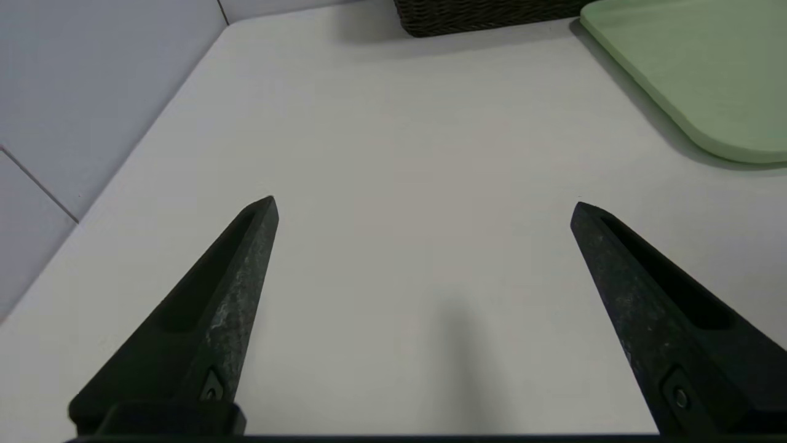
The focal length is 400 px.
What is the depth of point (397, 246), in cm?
23.4
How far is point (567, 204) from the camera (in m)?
0.239
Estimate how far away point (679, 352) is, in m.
0.074
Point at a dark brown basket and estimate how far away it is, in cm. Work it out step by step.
Location: (441, 19)
Endpoints: (400, 18), (559, 18)
Apparent span = 559 − 400 = 159 px
True span ≈ 16.9 cm
Depth = focal length × true span / apparent span = 400 × 16.9 / 159 = 42.5 cm
